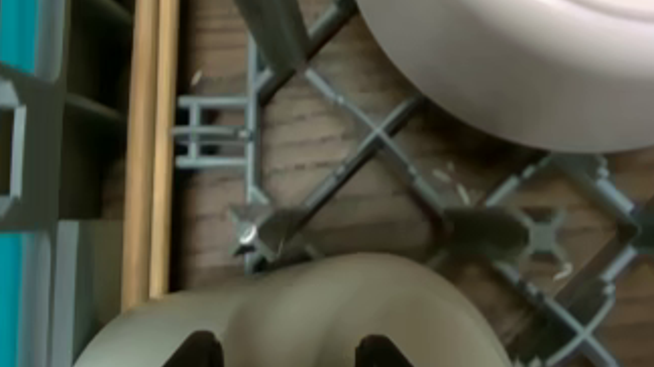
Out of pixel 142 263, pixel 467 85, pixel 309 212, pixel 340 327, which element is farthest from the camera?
pixel 309 212

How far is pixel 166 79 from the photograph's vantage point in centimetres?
19.0

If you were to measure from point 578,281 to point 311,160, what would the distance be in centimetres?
8.8

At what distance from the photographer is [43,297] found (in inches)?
5.90

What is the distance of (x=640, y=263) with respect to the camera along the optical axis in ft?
0.682

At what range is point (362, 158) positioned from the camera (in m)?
0.205

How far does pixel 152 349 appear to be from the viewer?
13.5cm

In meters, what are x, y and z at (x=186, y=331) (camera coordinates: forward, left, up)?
(0.127, 0.027, -0.028)

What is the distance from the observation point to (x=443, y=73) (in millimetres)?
148

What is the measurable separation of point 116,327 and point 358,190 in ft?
0.280

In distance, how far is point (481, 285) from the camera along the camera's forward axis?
207 mm

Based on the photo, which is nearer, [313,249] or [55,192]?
[55,192]

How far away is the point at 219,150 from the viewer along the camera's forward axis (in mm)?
205

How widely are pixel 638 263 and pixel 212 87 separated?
0.144 meters

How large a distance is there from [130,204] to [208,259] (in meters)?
0.038

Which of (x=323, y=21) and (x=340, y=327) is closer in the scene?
(x=340, y=327)

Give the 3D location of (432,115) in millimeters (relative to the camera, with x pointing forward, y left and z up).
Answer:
(209, -33, 22)

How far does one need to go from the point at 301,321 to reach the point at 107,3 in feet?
0.386

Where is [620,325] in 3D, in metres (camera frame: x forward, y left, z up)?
(0.207, -0.088, -0.043)

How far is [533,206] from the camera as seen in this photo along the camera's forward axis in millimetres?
208

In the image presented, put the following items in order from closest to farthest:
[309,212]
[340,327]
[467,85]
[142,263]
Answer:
[340,327] → [467,85] → [142,263] → [309,212]

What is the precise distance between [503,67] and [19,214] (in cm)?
10.5

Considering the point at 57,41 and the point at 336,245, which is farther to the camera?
the point at 336,245
